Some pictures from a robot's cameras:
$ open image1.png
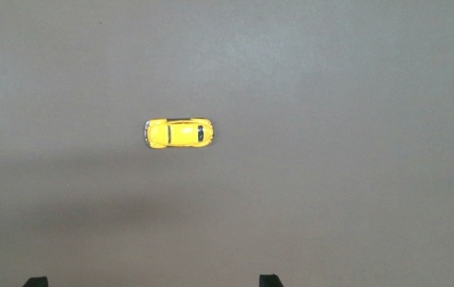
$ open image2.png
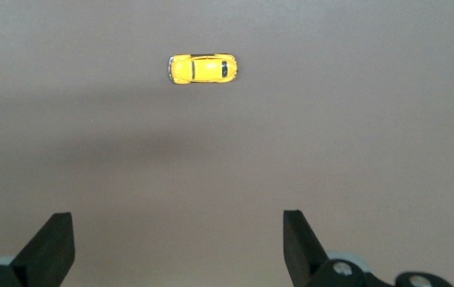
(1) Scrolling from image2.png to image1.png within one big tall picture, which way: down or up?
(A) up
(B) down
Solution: A
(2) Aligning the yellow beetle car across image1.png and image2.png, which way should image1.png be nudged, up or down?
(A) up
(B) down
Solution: A
